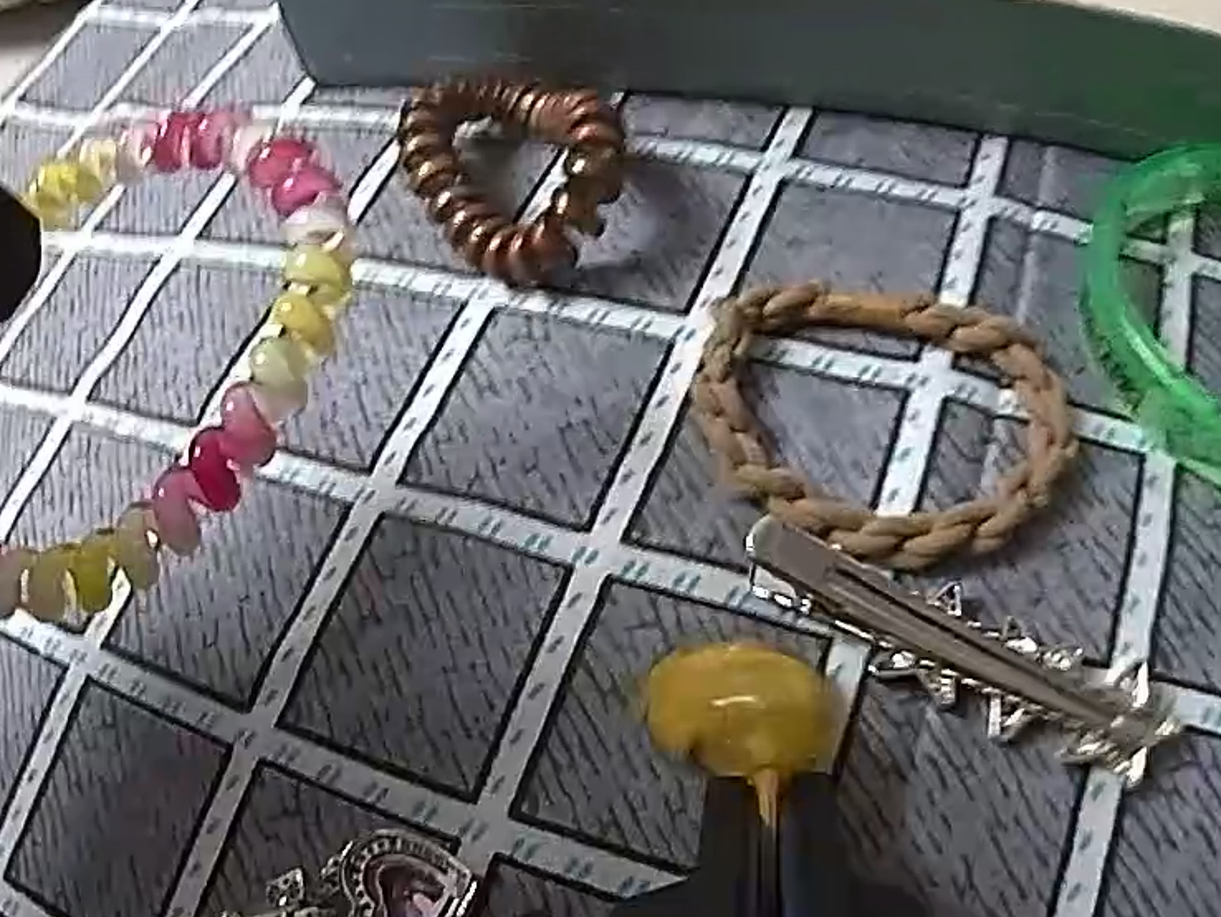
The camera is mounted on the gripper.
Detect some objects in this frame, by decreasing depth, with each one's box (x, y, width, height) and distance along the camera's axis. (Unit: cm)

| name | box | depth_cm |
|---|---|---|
| brown coil hair tie | [397, 79, 228, 207] | 16.1 |
| silver hair clip | [746, 516, 435, 269] | 13.4 |

